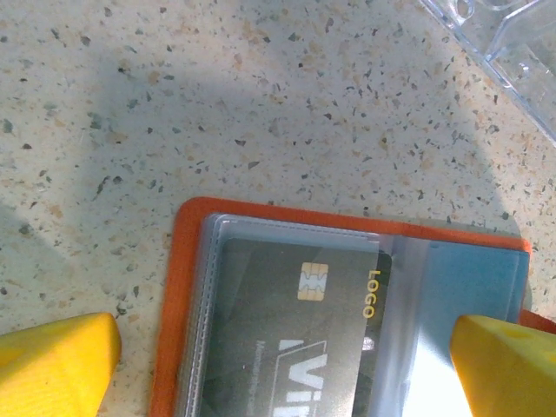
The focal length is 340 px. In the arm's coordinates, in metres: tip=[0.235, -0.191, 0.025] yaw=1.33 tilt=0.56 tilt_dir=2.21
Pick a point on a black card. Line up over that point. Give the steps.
Black card: pixel (294, 331)
Going straight down, the gripper lands at: (276, 325)
Error right in the picture ≈ 0.006 m
Error up in the picture ≈ -0.003 m
Picture right, in the arm's axes = (cos(yaw), sin(yaw)) = (cos(1.33), sin(1.33)) = (0.238, 0.971)
Picture up, in the arm's axes = (-sin(yaw), cos(yaw)) = (-0.971, 0.238)
Move = error right · picture right + error up · picture up = 0.006 · (0.238, 0.971) + (-0.003) · (-0.971, 0.238) = (0.004, 0.005) m
Target = tip + move = (0.235, -0.191) + (0.004, 0.005) = (0.239, -0.186) m
Length of the move = √(0.004² + 0.005²) = 0.006 m
Lined up to begin with (within 0.02 m)? 0.006 < 0.02, so yes
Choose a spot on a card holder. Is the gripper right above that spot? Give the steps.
Card holder: pixel (177, 261)
Going straight down, the gripper lands at: (276, 325)
Error right in the picture ≈ -0.026 m
Error up in the picture ≈ 0.018 m
Picture right, in the arm's axes = (cos(yaw), sin(yaw)) = (cos(1.33), sin(1.33)) = (0.238, 0.971)
Picture up, in the arm's axes = (-sin(yaw), cos(yaw)) = (-0.971, 0.238)
Move = error right · picture right + error up · picture up = -0.026 · (0.238, 0.971) + 0.018 · (-0.971, 0.238) = (-0.024, -0.021) m
Target = tip + move = (0.235, -0.191) + (-0.024, -0.021) = (0.211, -0.212) m
Length of the move = √((-0.024)² + (-0.021)²) = 0.032 m
Lined up (within 0.02 m)? 0.032 ≥ 0.02, so no
